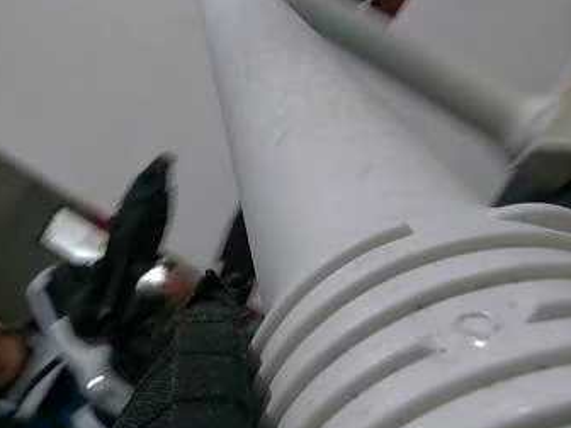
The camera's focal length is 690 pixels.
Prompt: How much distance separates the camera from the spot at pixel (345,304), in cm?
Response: Approx. 7.3 centimetres.

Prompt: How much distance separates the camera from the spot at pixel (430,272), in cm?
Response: Approx. 7.2 centimetres.

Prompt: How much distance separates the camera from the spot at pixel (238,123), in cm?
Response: Approx. 14.9 centimetres.

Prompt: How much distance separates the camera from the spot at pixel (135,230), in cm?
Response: Approx. 31.8 centimetres.

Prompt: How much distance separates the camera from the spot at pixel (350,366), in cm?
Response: Approx. 6.9 centimetres.

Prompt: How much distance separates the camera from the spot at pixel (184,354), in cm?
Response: Approx. 7.6 centimetres.

